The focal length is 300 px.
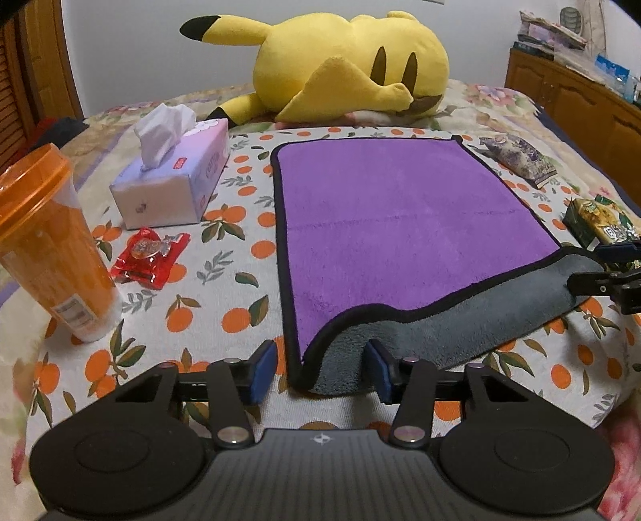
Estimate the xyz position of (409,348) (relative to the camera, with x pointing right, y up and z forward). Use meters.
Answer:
(0.050, -0.040, 0.165)

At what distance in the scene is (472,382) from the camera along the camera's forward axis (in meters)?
0.081

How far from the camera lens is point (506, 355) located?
0.177 meters

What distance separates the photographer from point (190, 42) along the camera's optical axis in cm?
104.2

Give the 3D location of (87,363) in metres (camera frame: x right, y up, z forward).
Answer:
(-0.179, -0.065, 0.165)

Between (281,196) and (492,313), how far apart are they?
0.222m

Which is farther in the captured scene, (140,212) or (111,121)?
(111,121)

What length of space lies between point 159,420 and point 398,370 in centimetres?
8.1

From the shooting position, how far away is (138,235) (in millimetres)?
242

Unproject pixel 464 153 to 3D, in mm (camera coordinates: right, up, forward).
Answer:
(214, 189, 389)

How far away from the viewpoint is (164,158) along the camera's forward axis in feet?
0.807

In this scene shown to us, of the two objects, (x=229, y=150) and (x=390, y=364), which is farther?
(x=229, y=150)

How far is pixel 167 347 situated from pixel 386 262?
175mm

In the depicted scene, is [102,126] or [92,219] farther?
[102,126]

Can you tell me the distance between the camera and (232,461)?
5.0cm

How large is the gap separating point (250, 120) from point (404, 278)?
49.1cm

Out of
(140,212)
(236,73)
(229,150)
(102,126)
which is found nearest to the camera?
(140,212)

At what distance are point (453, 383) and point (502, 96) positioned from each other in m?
1.067

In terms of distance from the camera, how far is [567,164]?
1.564 feet

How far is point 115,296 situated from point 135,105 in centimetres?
76.3

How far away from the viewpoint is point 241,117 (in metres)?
0.508

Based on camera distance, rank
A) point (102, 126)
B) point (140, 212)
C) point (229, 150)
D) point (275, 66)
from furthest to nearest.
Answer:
point (102, 126), point (275, 66), point (229, 150), point (140, 212)

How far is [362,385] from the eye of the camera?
158 millimetres
